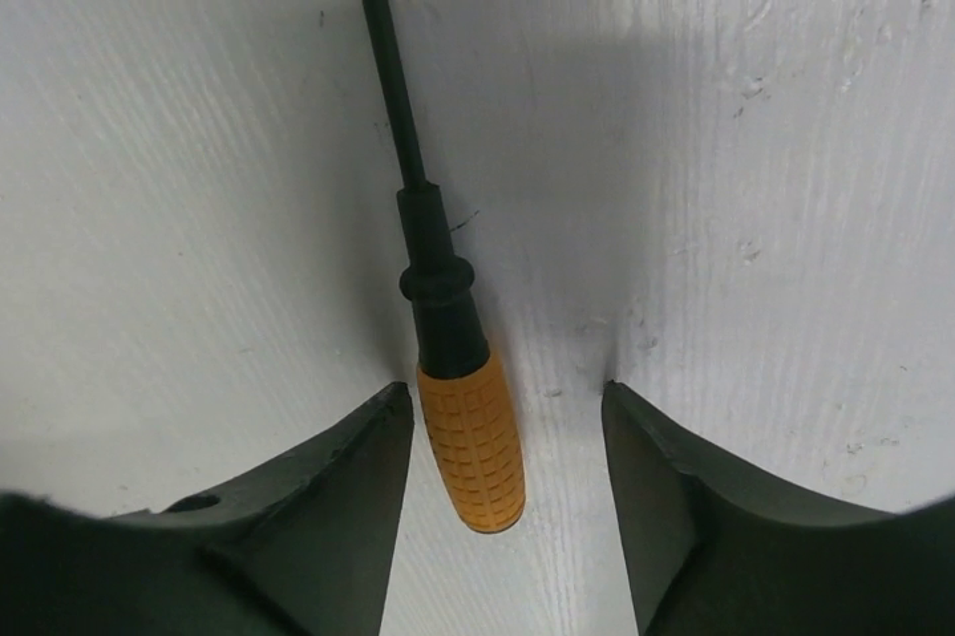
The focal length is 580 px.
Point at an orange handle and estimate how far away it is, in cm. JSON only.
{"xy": [468, 404], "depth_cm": 13.2}
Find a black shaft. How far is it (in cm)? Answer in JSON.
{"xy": [405, 125], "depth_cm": 10.8}
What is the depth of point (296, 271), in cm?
13.1
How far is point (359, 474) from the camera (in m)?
0.098
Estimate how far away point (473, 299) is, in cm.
13.5
